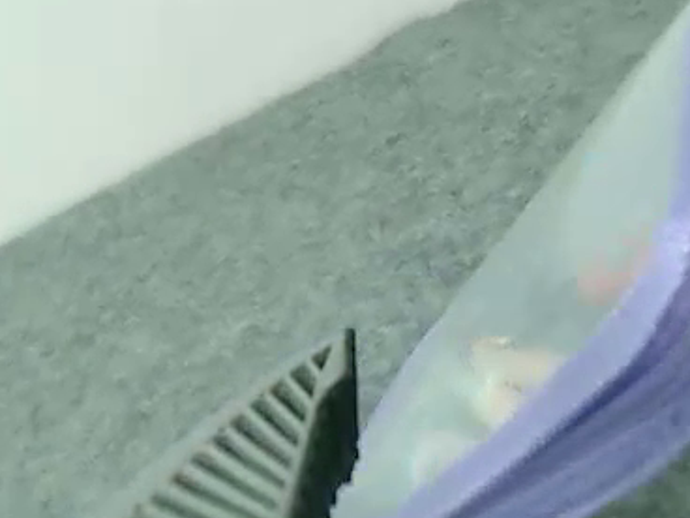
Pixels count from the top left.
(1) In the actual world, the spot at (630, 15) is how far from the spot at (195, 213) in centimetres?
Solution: approx. 27.3 centimetres
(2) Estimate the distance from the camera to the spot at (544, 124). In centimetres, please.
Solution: approx. 42.3 centimetres
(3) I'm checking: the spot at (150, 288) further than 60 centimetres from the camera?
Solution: no
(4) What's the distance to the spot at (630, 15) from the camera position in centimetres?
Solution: approx. 47.8 centimetres
